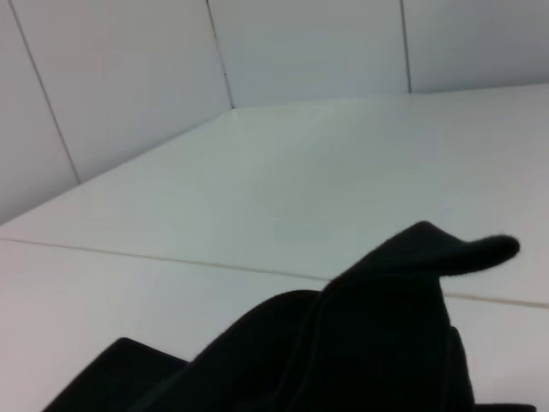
camera depth of the surface at x=78, y=336: 42 cm
the surface at x=337, y=37 depth value: 94 cm
the surface at x=108, y=129 distance from lens: 91 cm
estimated depth of the surface at x=487, y=99: 79 cm
the surface at x=57, y=55 camera distance: 82 cm
depth of the surface at x=172, y=67: 100 cm
